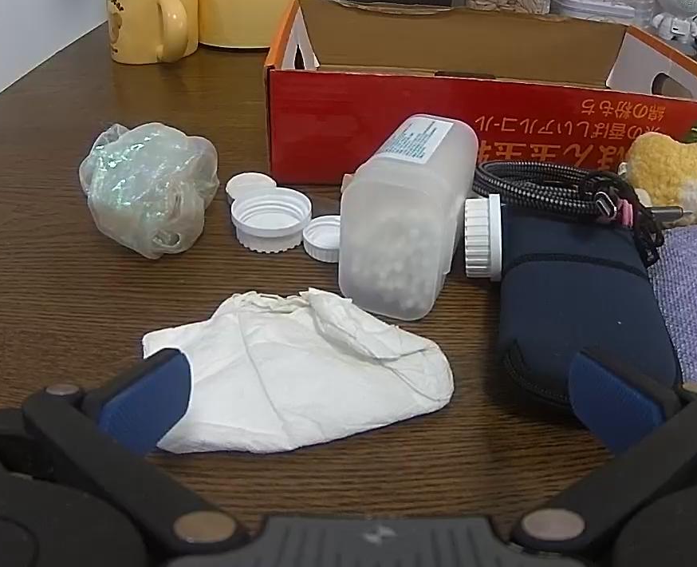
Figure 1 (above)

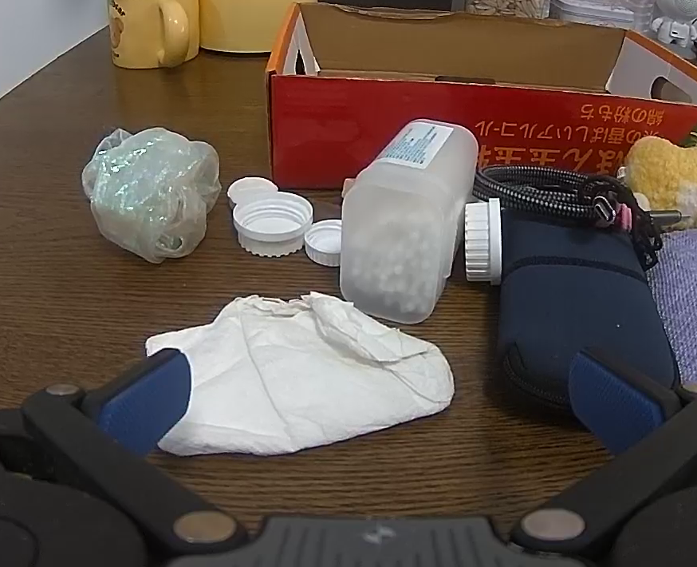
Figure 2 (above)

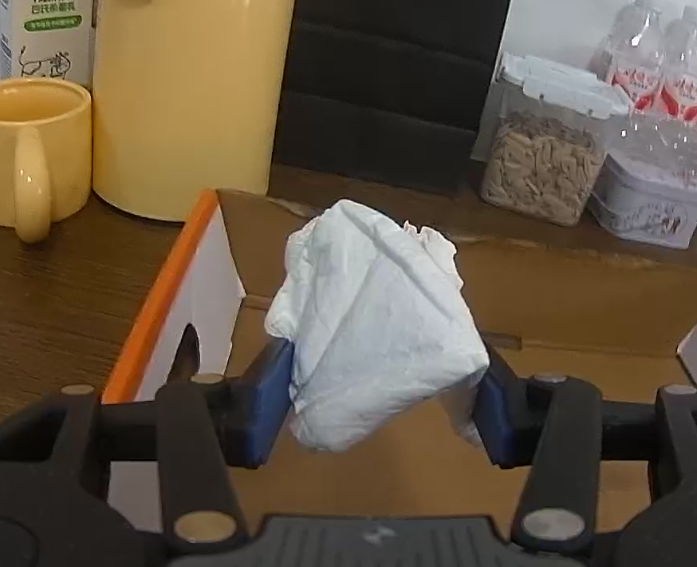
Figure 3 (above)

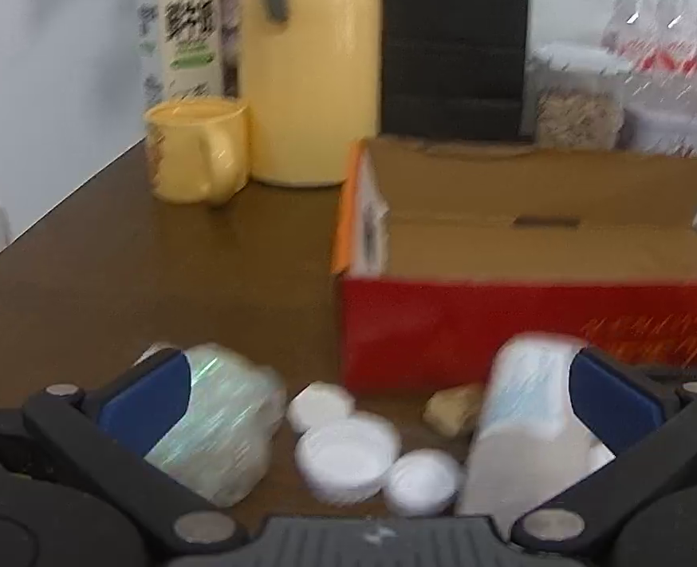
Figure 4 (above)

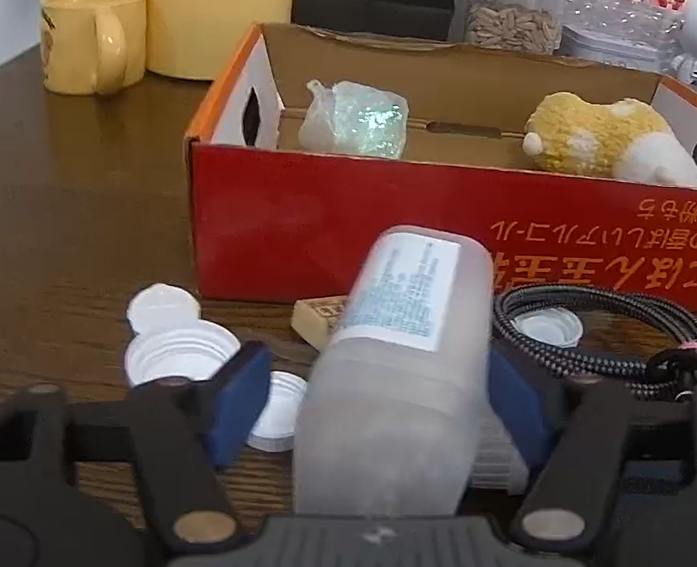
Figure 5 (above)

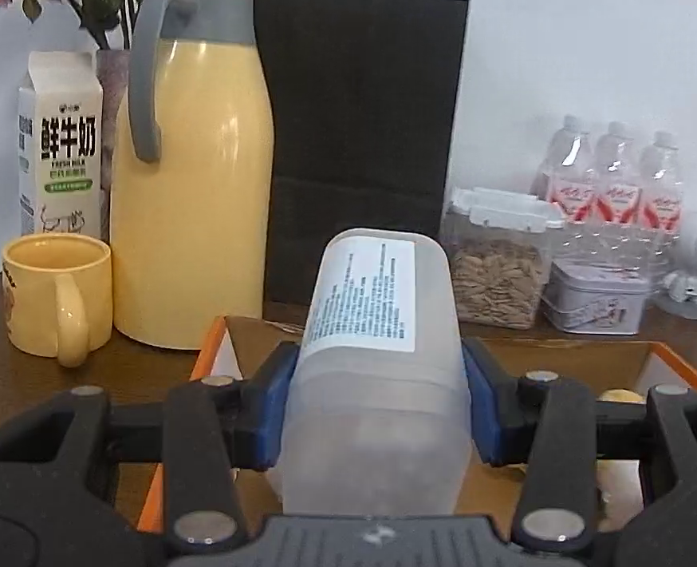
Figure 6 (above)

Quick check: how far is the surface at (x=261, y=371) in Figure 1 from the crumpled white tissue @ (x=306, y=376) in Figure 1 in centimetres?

1.7 cm

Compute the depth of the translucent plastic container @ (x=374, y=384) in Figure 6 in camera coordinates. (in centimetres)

12.4 cm

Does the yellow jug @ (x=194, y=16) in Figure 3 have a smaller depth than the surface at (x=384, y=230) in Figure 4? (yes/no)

yes

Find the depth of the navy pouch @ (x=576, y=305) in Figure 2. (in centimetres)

22.3 cm

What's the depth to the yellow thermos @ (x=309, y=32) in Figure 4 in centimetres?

49.3 cm

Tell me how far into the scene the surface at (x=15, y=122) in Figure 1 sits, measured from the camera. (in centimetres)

42.5 cm

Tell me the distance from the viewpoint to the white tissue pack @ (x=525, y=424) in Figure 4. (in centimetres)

18.9 cm

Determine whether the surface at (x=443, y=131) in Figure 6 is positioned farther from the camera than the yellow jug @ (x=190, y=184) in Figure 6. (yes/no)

yes

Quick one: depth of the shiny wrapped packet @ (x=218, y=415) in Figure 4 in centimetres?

21.7 cm

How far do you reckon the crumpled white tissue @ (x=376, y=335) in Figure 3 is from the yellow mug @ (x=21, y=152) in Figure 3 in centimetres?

27.6 cm

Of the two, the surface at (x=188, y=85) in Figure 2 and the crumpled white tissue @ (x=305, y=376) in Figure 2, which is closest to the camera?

the crumpled white tissue @ (x=305, y=376) in Figure 2

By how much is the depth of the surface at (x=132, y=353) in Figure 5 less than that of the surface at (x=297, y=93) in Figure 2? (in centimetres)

11.5 cm

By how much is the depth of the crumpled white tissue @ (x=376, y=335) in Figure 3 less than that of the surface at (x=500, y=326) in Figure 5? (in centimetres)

7.8 cm

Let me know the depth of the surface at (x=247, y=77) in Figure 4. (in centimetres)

53.5 cm

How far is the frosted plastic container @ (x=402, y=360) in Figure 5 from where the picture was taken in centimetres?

13.7 cm

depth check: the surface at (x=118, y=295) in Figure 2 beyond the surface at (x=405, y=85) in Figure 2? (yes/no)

no

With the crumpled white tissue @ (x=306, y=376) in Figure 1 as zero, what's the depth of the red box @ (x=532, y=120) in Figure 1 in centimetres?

10.6 cm

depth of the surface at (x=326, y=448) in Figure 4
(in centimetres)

25.0 cm

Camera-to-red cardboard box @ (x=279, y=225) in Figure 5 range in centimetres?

22.5 cm

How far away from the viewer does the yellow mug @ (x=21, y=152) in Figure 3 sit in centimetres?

30.7 cm

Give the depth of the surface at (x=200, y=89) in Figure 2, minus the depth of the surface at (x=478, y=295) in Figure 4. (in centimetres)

23.6 cm

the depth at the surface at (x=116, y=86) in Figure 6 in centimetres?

52.7 cm

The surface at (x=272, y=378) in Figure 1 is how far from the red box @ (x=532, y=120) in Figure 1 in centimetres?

21.3 cm

